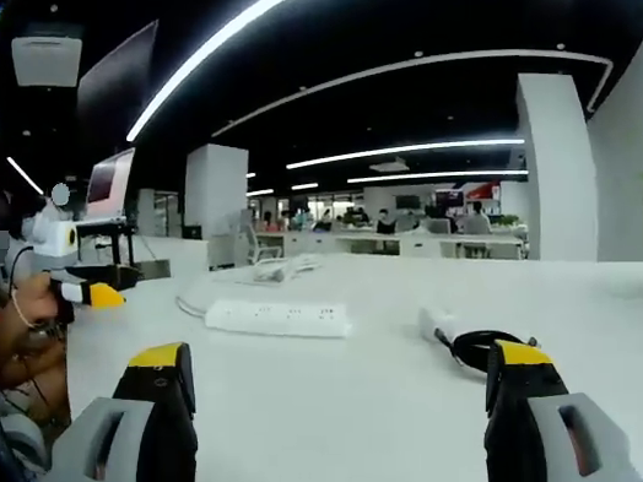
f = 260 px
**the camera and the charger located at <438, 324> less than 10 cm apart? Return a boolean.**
false

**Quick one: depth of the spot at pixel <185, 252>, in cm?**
203.9 cm

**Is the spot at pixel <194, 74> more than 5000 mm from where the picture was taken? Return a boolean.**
false

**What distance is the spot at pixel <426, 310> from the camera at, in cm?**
30.8 cm

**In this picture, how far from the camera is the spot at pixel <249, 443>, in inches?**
5.6 in

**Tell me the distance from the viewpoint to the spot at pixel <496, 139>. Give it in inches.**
132.7 in

